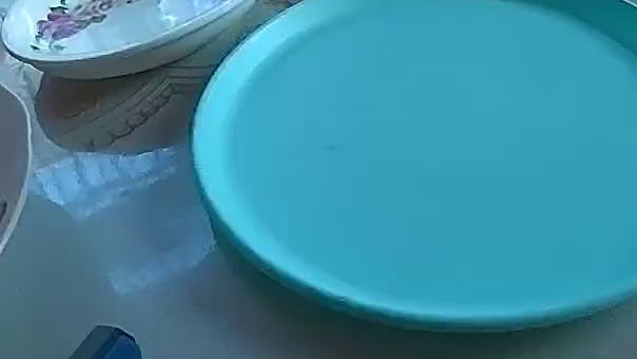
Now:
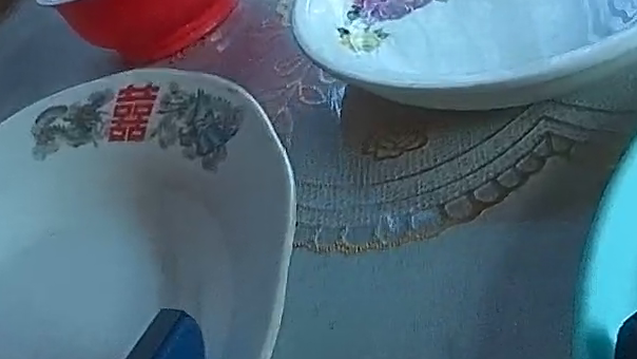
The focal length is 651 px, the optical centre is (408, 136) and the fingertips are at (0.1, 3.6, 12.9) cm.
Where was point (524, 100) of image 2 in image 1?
[155, 63]
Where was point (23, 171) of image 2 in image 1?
out of view
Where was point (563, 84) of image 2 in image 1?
[174, 47]
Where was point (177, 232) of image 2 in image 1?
out of view
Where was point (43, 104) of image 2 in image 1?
out of view
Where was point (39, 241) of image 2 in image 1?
out of view
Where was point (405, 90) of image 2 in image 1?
[81, 62]
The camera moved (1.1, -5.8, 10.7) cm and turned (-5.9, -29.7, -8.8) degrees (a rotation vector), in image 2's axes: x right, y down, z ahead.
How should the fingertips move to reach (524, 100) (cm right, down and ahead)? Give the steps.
Same point in image 1: (155, 63)
Lens distortion: too large to triangulate
Depth ≈ 17.7 cm
Right of the camera = (x − centre x) × depth ÷ focal length = (524 − 408) × 17.7 ÷ 651 = 3.2 cm
Down from the camera = (y − centre y) × depth ÷ focal length = (100 − 136) × 17.7 ÷ 651 = -1.0 cm
From the fingertips = (right, down, depth) − fingertips = (3.2, -1.0, 17.7) − (0.1, 3.6, 12.9) = (3.1, -4.6, 4.8) cm
Between the fingers? no
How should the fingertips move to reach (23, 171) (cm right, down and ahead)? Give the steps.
Same point in image 1: out of view, so can't triangulate
Depth ≈ 20.7 cm
Right of the camera ≈ -14.0 cm
Down from the camera ≈ 1.3 cm
From the fingertips = (right, down, depth) − fingertips = (-14.0, 1.3, 20.7) − (0.1, 3.6, 12.9) = (-14.1, -2.3, 7.8) cm
Between the fingers? no
